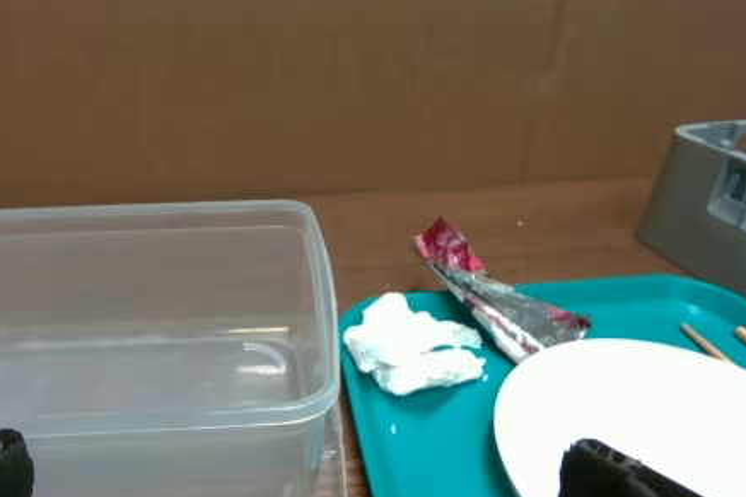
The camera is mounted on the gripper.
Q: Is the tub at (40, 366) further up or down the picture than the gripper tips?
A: up
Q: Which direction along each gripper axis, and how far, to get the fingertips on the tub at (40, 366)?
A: 173 mm left, 152 mm down, 231 mm forward
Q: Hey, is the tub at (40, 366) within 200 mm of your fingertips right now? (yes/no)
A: no
